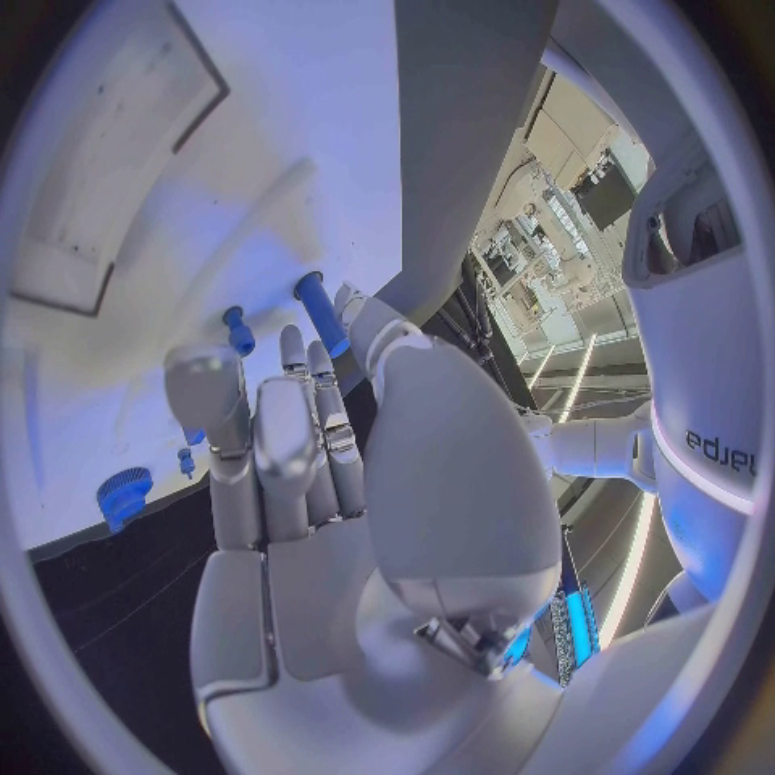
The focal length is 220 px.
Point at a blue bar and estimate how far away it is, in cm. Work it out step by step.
Pixel: (310, 289)
Endpoints: (304, 277), (341, 352)
Span in pixels = √((341 - 304)² + (352 - 277)²) = 84 px
Physical span ≈ 4.7 cm
Distance from the camera = focal length · physical span / span in pixels = 220 · 4.7 / 84 = 12.3 cm
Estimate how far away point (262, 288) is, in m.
0.110
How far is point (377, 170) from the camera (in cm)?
10.1
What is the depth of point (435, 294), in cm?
44.7
